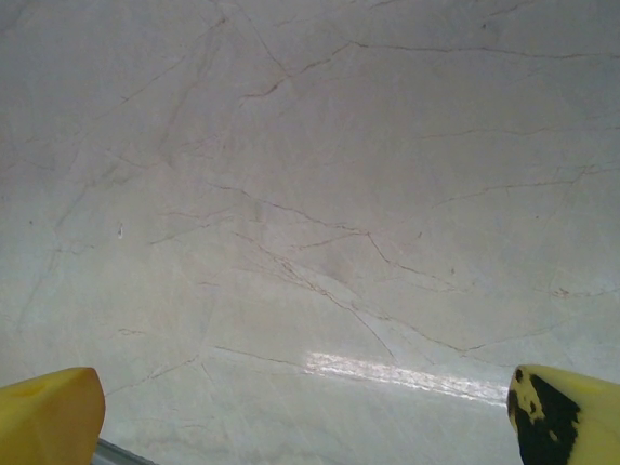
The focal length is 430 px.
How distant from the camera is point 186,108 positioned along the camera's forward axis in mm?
252

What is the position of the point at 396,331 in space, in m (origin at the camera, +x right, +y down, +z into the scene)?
(0.038, 0.044, 0.189)

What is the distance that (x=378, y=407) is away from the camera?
7.75 inches

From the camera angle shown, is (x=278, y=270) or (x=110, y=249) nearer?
(x=278, y=270)

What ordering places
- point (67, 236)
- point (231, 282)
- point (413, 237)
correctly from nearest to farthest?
point (413, 237) → point (231, 282) → point (67, 236)

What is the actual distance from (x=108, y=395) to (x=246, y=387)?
14.7 cm

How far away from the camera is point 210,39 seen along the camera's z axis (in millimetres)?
237

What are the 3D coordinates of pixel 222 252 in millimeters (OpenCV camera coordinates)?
(-51, 11, 244)

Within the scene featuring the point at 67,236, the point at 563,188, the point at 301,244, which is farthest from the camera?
the point at 67,236

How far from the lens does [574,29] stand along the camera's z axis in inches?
5.75

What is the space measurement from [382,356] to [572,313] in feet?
0.256

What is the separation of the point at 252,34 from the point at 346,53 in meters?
0.059

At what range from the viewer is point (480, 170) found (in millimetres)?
165

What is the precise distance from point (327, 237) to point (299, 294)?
0.112 feet

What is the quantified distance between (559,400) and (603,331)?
3.56 inches

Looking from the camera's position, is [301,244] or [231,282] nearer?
[301,244]

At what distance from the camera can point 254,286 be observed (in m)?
0.232

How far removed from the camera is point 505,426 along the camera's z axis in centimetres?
16.8

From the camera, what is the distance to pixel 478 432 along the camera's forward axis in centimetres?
17.3

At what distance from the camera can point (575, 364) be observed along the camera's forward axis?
15.3cm

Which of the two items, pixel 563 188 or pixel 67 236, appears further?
pixel 67 236

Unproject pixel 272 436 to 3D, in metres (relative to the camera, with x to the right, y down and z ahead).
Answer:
(-0.021, 0.112, 0.233)

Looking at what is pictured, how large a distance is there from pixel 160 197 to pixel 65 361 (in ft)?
0.633
